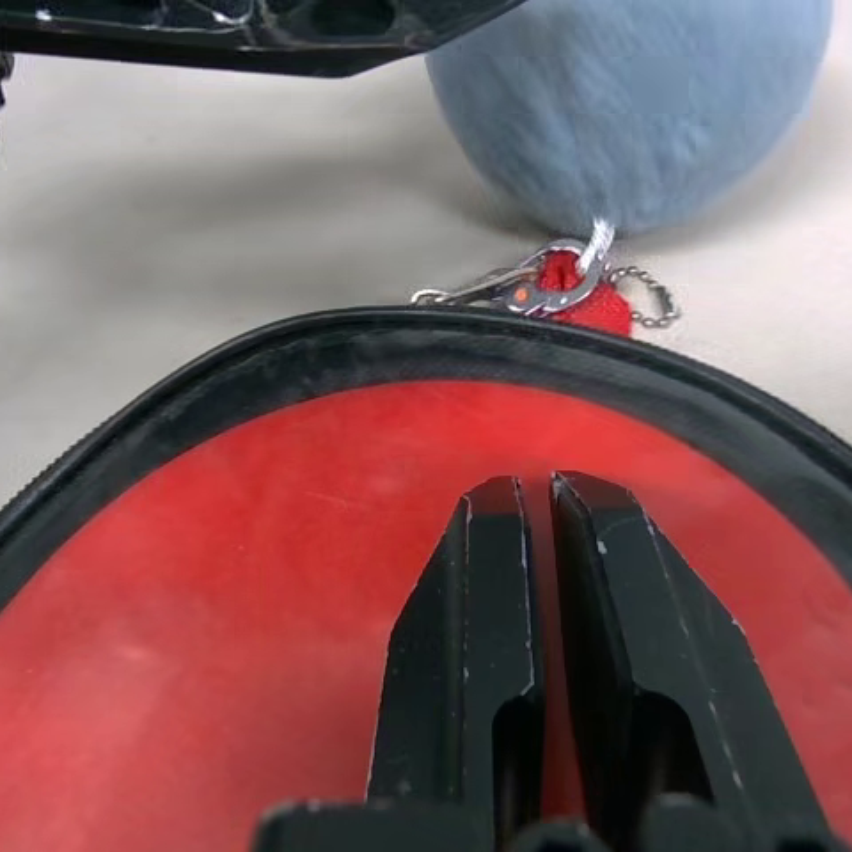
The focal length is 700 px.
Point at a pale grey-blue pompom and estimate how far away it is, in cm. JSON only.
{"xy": [622, 110], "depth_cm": 12.5}
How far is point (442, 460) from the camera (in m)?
0.12
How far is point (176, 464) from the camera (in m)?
0.12
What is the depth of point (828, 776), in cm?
8.4
